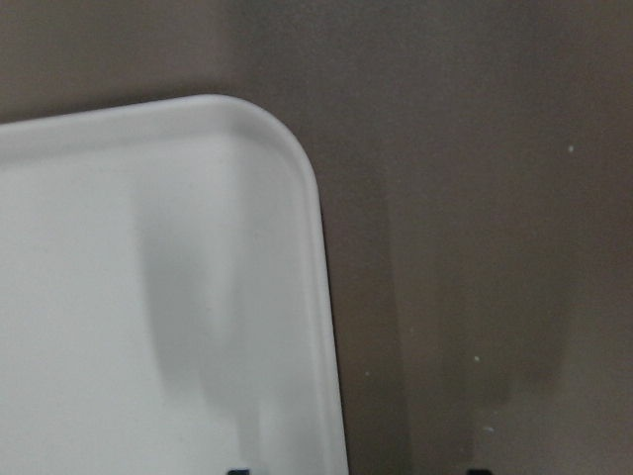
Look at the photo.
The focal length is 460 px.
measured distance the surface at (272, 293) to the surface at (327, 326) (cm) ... 2.2
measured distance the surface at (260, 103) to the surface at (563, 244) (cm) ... 11.0
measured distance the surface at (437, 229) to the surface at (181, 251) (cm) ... 8.9
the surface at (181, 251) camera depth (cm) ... 16.2
